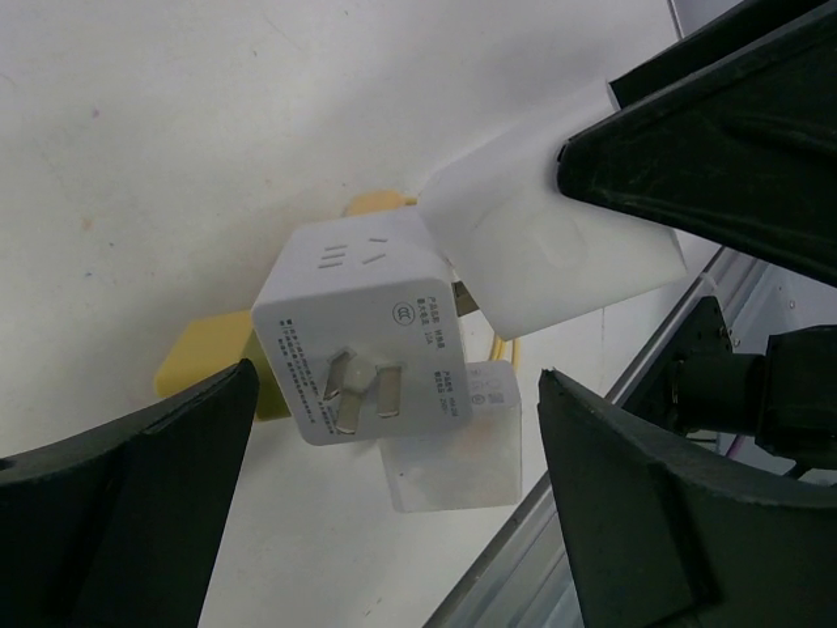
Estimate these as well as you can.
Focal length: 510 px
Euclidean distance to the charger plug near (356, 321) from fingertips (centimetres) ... 2.2
